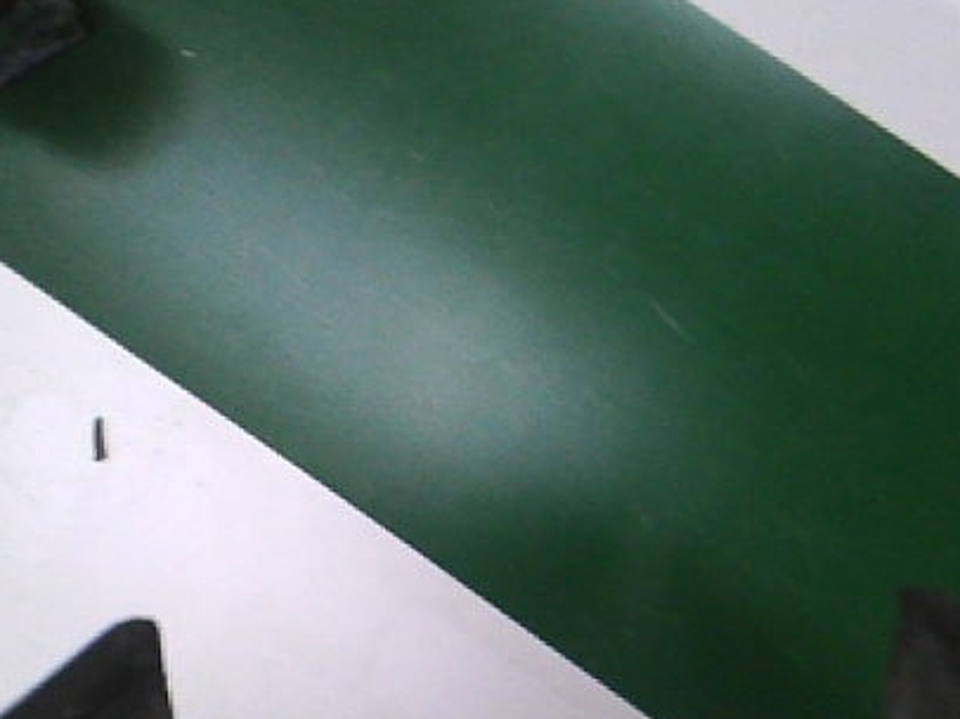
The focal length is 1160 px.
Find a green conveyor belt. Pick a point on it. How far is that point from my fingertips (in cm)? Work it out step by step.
Where the fingertips would meet: pixel (549, 699), depth ≈ 11.7 cm
Green conveyor belt: pixel (656, 341), depth ≈ 27.9 cm
Ahead = object depth − fingertip depth = 27.9 − 11.7 = 16.2 cm
Right of the fingertips ≈ 3.0 cm
Down from the fingertips ≈ -4.1 cm
Straight-line distance = √(ahead² + right² + down²) = √(16.2² + 3.0² + (-4.1)²) = 17.0 cm
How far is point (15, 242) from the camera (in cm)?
28.2
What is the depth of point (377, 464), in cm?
27.5
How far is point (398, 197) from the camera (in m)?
0.283
